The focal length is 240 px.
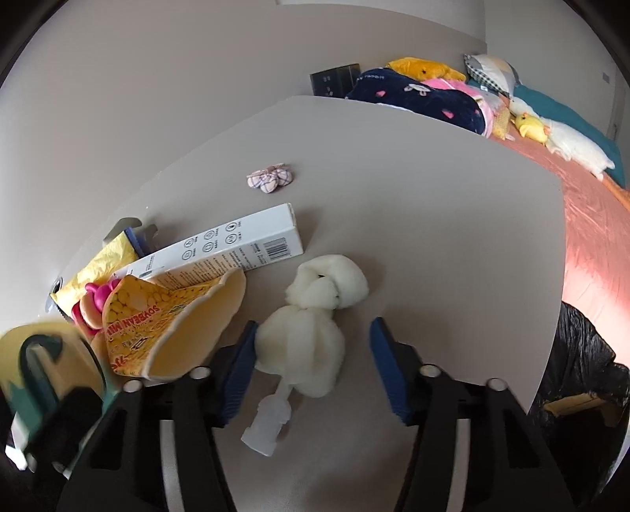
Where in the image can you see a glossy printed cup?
[165,327]

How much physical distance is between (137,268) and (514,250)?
280 millimetres

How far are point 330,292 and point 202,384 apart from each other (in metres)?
0.07

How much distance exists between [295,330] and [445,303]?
3.40 inches

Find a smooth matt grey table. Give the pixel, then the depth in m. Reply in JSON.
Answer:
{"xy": [414, 189], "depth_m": 0.182}

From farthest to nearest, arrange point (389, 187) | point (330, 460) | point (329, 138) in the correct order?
point (329, 138)
point (389, 187)
point (330, 460)

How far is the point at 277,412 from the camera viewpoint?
0.09m

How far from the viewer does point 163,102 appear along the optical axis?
0.24 metres

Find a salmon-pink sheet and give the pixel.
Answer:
(591, 221)

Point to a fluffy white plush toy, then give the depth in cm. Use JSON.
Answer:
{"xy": [303, 347], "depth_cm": 9.9}

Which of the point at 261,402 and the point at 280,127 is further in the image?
the point at 280,127

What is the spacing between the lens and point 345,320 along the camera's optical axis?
0.425 ft

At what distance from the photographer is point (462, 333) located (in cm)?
11.2

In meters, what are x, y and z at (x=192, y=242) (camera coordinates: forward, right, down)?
(0.147, -0.083, -0.015)

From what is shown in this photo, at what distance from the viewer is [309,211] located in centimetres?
18.4

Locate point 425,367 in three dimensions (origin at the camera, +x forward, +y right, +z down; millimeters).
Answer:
(76, 40, 37)

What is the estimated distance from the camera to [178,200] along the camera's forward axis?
236 millimetres

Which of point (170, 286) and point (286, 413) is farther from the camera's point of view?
point (170, 286)

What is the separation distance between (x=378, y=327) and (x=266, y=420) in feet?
0.21

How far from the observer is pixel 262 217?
0.15 metres

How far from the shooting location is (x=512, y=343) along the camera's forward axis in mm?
100

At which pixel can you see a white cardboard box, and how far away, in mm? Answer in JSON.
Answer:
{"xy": [221, 248], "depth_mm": 140}
